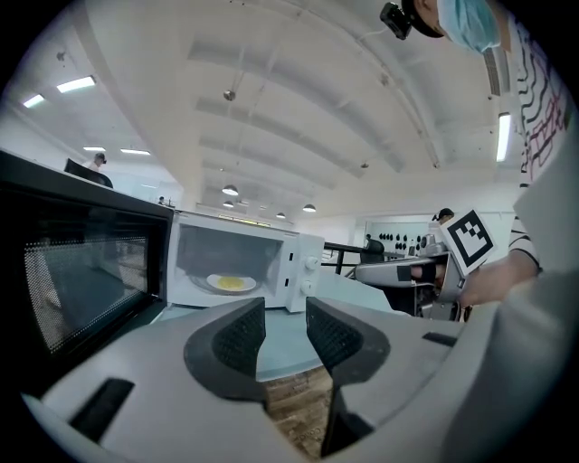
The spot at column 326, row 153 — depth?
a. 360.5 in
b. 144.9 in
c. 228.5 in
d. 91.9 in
b
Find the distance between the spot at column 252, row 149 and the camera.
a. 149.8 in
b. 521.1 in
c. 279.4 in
a
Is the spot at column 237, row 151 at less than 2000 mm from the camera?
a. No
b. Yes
a
